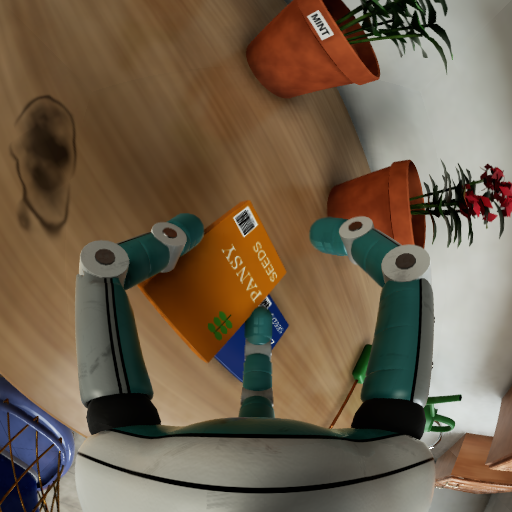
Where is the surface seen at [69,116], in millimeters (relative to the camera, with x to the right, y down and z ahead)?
(-139, -104, 122)

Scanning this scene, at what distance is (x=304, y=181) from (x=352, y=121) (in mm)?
262

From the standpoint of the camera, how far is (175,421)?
183 millimetres

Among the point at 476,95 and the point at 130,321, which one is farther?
the point at 476,95

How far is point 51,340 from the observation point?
0.395 ft

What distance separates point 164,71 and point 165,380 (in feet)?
0.915

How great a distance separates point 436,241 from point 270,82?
1.664ft

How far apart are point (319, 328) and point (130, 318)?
0.313m

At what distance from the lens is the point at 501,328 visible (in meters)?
0.440

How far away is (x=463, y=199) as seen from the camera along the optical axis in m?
0.191

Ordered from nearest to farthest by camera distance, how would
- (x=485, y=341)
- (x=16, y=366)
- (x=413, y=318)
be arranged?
1. (x=413, y=318)
2. (x=16, y=366)
3. (x=485, y=341)

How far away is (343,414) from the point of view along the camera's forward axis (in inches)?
16.78

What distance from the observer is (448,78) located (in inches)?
9.61

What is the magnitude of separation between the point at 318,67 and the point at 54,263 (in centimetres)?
29.5

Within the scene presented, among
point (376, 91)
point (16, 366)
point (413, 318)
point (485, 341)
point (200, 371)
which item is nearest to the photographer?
point (413, 318)

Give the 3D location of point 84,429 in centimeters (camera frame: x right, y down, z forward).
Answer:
(-13.9, 14.1, 12.6)

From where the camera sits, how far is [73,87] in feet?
0.387

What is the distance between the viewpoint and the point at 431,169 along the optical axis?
38.3cm

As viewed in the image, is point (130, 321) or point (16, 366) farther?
point (16, 366)

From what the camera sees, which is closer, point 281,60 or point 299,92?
point 281,60

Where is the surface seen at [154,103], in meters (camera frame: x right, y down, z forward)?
(-0.087, -0.131, 0.167)

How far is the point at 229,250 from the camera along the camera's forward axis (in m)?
0.140

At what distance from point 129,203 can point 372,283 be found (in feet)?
1.545
